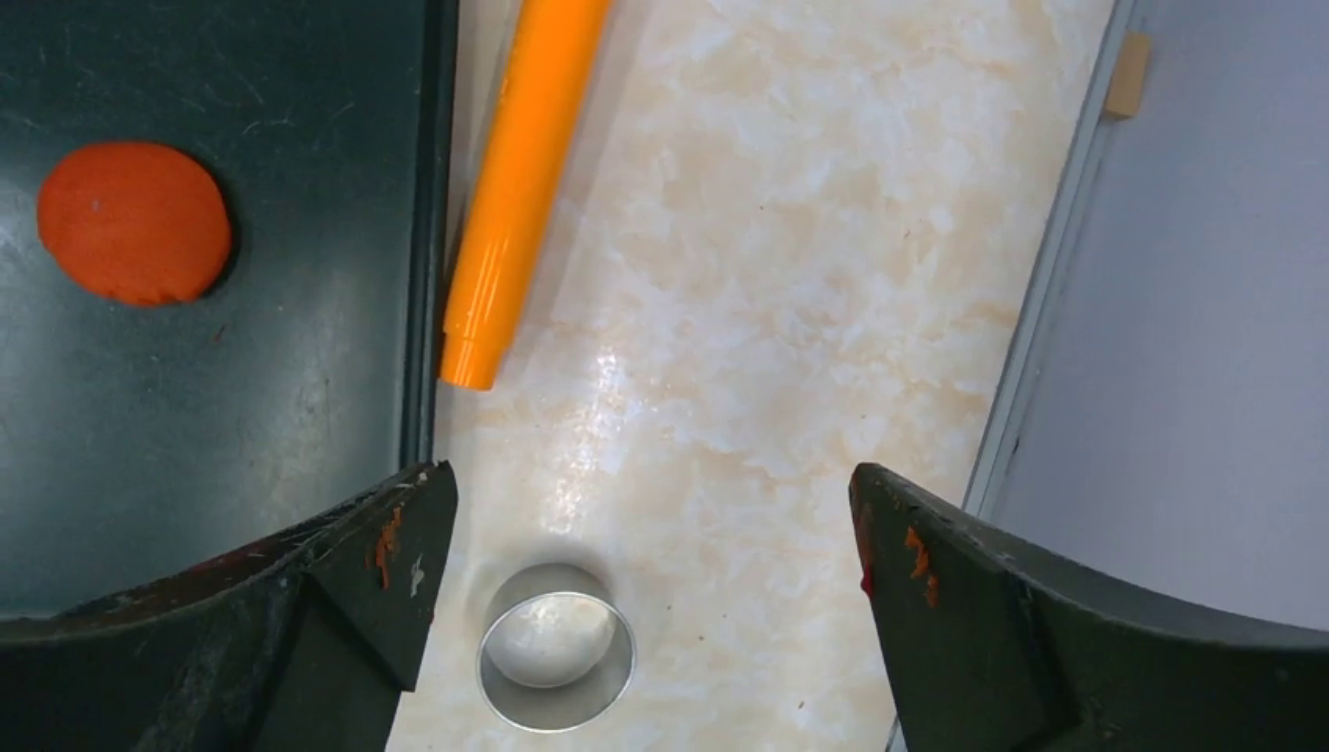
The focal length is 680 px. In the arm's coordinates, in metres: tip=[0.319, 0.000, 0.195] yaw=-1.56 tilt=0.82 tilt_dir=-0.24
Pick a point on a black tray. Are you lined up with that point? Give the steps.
Black tray: pixel (206, 415)
Going straight down, the gripper lands at: (554, 393)
Error right in the image ≈ -0.148 m
Error up in the image ≈ -0.007 m
Image right, in the arm's axes = (cos(yaw), sin(yaw)) = (cos(-1.56), sin(-1.56)) = (0.011, -1.000)
Image up, in the arm's axes = (-sin(yaw), cos(yaw)) = (1.000, 0.011)
Move = error right × image right + error up × image up = -0.148 × (0.011, -1.000) + (-0.007) × (1.000, 0.011) = (-0.009, 0.148) m
Target = tip + move = (0.319, 0.000) + (-0.009, 0.148) = (0.310, 0.148) m
Length of the move = √((-0.009)² + 0.148²) = 0.148 m
Lined up (within 0.02 m)? 0.148 ≥ 0.02, so no
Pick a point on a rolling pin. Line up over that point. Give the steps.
Rolling pin: pixel (555, 38)
Going straight down, the gripper lands at: (554, 393)
Error right in the image ≈ -0.003 m
Error up in the image ≈ 0.148 m
Image right, in the arm's axes = (cos(yaw), sin(yaw)) = (cos(-1.56), sin(-1.56)) = (0.011, -1.000)
Image up, in the arm's axes = (-sin(yaw), cos(yaw)) = (1.000, 0.011)
Move = error right × image right + error up × image up = -0.003 × (0.011, -1.000) + 0.148 × (1.000, 0.011) = (0.148, 0.005) m
Target = tip + move = (0.319, 0.000) + (0.148, 0.005) = (0.467, 0.005) m
Length of the move = √(0.148² + 0.005²) = 0.148 m
Lined up before the move (within 0.02 m)? 0.148 ≥ 0.02, so no
